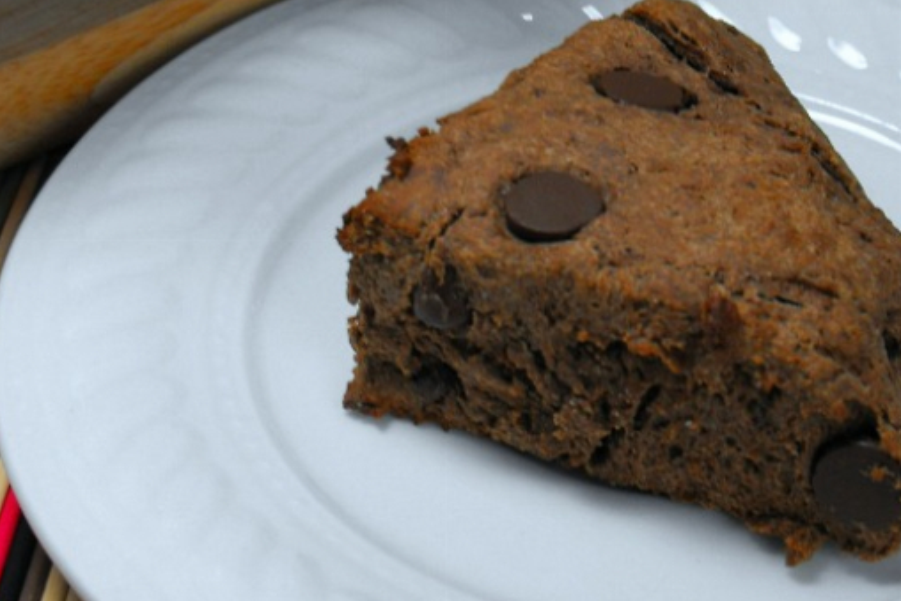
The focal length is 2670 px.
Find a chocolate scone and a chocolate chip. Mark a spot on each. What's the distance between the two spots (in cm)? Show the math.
Chocolate scone: pixel (653, 286), depth ≈ 34.4 cm
Chocolate chip: pixel (550, 206), depth ≈ 35.5 cm
Difference across the image ≈ 1.6 cm
Depth difference = 35.5 − 34.4 = 1.1 cm
Straight-line distance = √(difference across the image² + depth difference²) = √(1.6² + 1.1²) = 1.9 cm
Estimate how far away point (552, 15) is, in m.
0.441
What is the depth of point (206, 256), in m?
0.386
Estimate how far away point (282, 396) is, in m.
0.366
